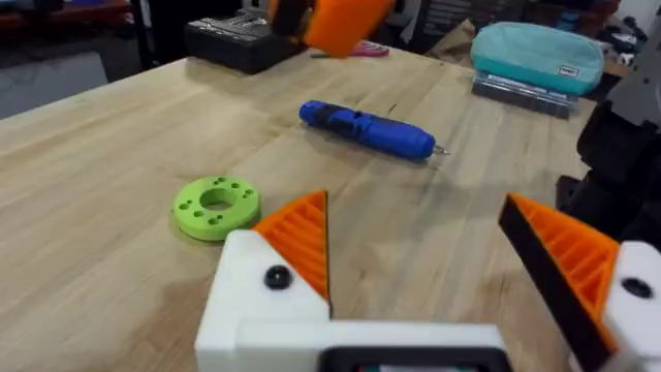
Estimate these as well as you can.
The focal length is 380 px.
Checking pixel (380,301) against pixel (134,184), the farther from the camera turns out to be pixel (134,184).
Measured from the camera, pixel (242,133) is 55 cm away.
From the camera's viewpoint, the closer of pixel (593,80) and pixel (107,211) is pixel (107,211).
